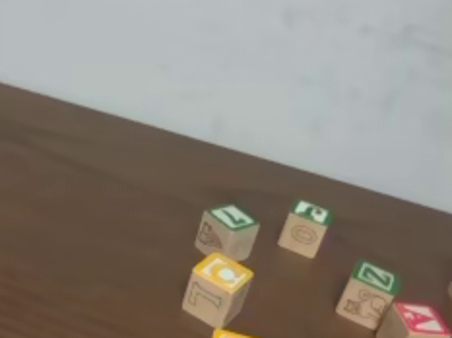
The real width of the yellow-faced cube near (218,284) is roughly 3.5 centimetres.
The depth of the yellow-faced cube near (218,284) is 37.4 centimetres.
